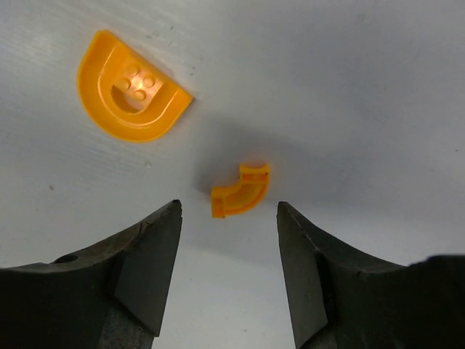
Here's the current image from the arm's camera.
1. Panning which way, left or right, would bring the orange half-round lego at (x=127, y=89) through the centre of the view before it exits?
Left
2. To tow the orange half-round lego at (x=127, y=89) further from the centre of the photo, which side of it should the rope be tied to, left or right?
Left
